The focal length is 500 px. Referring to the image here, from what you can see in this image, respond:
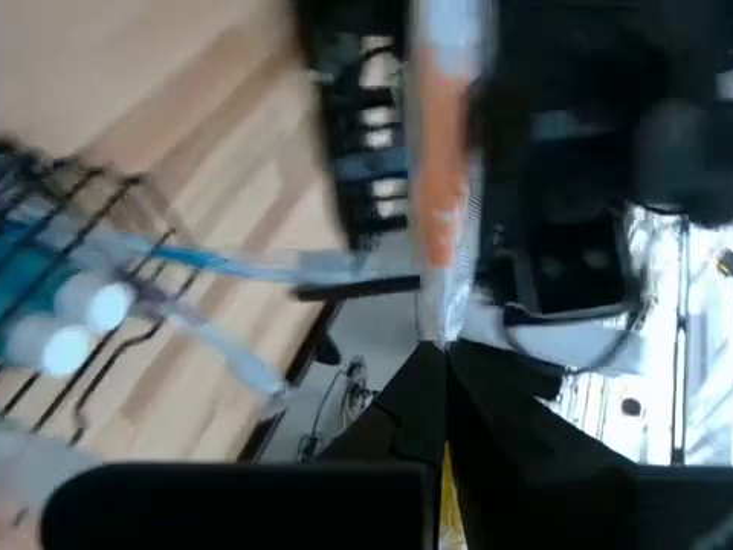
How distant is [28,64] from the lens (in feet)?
0.897

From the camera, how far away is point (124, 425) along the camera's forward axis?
40.7 centimetres

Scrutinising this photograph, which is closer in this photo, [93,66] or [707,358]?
[93,66]

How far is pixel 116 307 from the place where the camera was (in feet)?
0.768

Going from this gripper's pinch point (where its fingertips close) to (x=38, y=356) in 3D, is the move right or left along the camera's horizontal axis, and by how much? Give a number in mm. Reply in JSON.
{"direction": "left", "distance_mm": 151}

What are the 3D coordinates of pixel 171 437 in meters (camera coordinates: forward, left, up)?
(0.467, 0.179, -0.151)

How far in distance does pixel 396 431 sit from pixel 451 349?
38mm

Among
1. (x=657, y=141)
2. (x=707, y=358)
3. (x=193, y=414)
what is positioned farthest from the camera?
(x=707, y=358)

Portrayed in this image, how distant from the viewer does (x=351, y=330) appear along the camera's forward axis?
3519 mm

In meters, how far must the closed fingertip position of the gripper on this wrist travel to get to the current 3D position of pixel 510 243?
0.117

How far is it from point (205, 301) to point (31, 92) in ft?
0.746

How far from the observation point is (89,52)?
30.4 cm

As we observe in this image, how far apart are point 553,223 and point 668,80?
0.067 meters

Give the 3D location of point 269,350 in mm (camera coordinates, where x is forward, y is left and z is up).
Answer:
(602, 115, -91)

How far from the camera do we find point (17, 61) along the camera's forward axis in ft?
0.881

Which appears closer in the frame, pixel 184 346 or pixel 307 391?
pixel 184 346

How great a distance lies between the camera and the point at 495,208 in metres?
0.192

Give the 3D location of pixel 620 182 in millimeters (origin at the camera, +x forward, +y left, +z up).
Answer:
(180, -95, 35)

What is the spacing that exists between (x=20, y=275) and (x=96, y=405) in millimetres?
180

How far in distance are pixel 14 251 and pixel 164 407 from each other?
0.810 ft

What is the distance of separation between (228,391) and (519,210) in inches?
16.98

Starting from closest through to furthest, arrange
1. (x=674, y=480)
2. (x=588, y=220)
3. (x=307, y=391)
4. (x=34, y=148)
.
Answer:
(x=674, y=480)
(x=588, y=220)
(x=34, y=148)
(x=307, y=391)

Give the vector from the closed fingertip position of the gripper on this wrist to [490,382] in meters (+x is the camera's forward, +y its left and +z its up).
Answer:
(-0.026, -0.004, 0.001)

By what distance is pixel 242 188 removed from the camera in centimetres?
47.6

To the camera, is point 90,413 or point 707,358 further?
point 707,358

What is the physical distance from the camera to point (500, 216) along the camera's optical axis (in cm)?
19.7

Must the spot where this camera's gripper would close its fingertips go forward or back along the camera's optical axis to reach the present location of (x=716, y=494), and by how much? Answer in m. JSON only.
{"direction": "back", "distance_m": 0.075}
